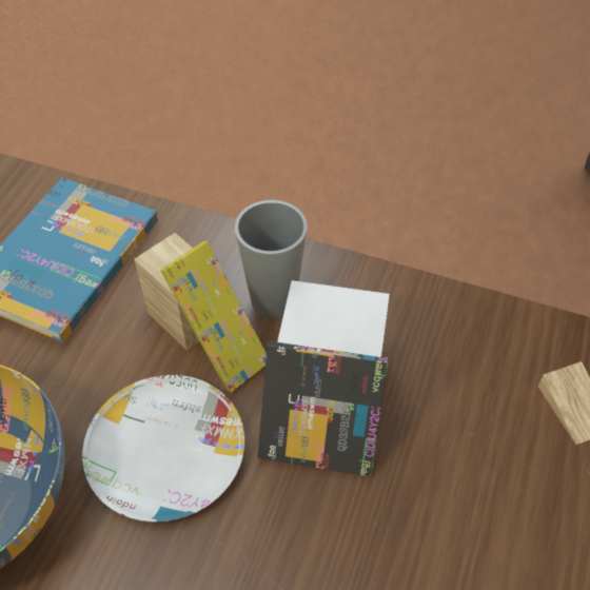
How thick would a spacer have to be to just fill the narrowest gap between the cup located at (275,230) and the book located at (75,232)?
about 13.8 centimetres

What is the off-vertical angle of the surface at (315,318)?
about 90 degrees

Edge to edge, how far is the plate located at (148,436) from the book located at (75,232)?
about 9.0 centimetres

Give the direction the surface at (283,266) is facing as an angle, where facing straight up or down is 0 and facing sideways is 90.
about 85 degrees

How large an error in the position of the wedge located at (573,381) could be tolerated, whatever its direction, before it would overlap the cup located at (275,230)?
about 24.2 centimetres

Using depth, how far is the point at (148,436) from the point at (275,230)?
about 22.4 centimetres

